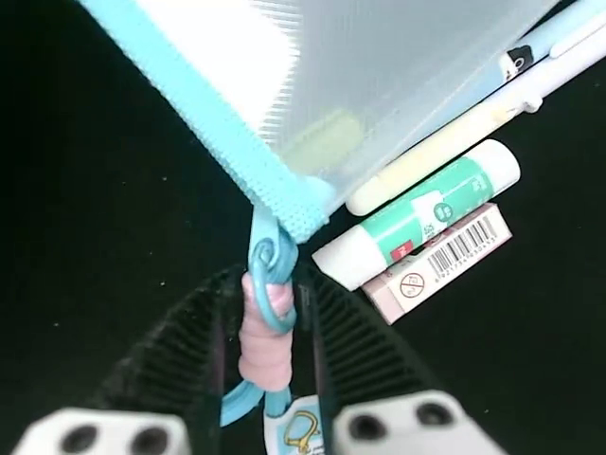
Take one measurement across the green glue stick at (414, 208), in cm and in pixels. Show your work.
Physical size ≈ 2.0 cm
Edges: (404, 193), (432, 236)
Apparent size = sqrt((432 - 404)^2 + (236 - 193)^2) = 51 px
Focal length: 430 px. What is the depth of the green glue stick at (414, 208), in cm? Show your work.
Depth = focal length * physical size / apparent size = 430 * 2.0 / 51 = 16.9 cm
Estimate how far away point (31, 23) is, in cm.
14.3
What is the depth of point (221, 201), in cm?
16.4
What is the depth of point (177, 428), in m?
0.07
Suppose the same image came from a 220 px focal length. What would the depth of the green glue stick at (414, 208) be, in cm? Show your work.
Depth = focal length * physical size / apparent size = 220 * 2.0 / 51 = 8.6 cm
